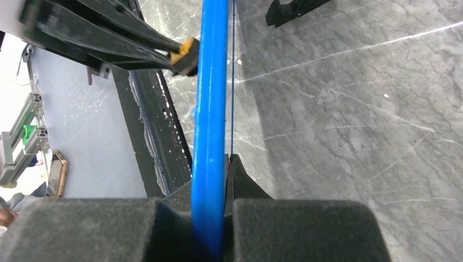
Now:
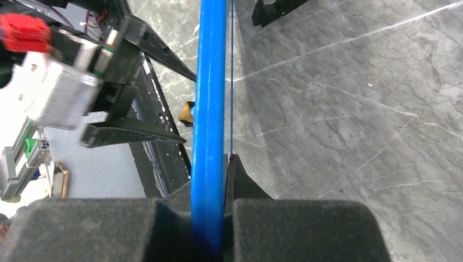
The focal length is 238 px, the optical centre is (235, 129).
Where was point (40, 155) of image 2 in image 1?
[38, 143]
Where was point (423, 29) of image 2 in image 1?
[447, 41]
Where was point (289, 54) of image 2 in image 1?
[303, 57]
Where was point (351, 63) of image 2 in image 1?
[367, 72]
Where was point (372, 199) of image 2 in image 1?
[380, 212]
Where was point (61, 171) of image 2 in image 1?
[59, 159]
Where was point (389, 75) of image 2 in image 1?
[407, 86]
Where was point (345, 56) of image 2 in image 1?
[361, 64]
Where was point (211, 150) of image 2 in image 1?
moved
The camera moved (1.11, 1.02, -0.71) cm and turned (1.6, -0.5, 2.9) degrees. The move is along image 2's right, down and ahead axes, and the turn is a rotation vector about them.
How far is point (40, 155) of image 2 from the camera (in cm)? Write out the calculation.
Match in image 1: (38, 143)
Lens distortion: small
Without the rotation = (38, 143) rotated by (-1.6, 0.5, -2.9) degrees = (42, 159)
Disparity in y = 159 - 155 = 4 px, too small to triangulate
Estimated depth ~ 72.1 cm
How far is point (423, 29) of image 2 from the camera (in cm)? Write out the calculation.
Match in image 1: (447, 41)
Lens distortion: small
Without the rotation = (447, 41) rotated by (-1.6, 0.5, -2.9) degrees = (444, 37)
Disparity in x = 444 - 423 = 21 px
Pixels from centre = 444 - 235 = 209 px
Depth = (focal length * move right - pixels from centre * move ahead) / disparity = (238 * 1.11 - 209 * (-0.71)) / 21 = (264.18 - (-148.39)) / 21 = 412.57 / 21 = 19.6 cm
